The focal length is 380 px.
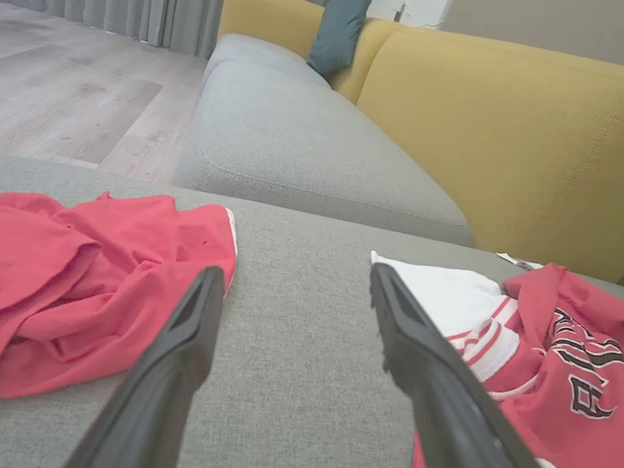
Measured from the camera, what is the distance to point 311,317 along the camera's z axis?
0.908 ft

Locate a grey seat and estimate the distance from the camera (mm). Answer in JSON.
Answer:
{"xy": [302, 143], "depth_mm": 720}

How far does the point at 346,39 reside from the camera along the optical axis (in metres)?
1.71

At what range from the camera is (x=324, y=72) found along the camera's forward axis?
1.88 meters

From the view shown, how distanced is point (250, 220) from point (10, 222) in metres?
0.21

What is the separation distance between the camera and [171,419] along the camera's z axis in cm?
6.7

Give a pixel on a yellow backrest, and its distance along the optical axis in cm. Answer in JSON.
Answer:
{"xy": [525, 134], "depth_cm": 72.8}

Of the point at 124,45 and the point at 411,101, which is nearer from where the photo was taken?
the point at 411,101

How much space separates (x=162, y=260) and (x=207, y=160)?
37.4cm

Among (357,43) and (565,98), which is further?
(357,43)

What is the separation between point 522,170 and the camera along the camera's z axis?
0.71 metres

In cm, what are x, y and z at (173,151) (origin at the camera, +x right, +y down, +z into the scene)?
(-52.0, -31.2, 139.3)

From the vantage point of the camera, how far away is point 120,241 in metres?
0.25

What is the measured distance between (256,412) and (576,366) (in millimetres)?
224

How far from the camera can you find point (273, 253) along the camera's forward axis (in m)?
0.34

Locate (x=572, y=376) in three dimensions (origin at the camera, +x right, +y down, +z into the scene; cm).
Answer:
(17.7, 9.7, 25.5)

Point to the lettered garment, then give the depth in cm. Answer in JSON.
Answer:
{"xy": [578, 380], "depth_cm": 25.6}

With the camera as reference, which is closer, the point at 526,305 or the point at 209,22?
the point at 526,305

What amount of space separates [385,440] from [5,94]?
1.78 m

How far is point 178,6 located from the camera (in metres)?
3.08
